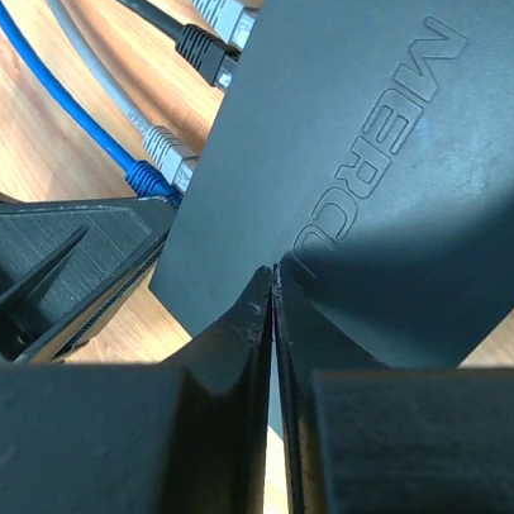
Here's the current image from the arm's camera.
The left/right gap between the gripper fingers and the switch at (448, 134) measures 40 mm right.
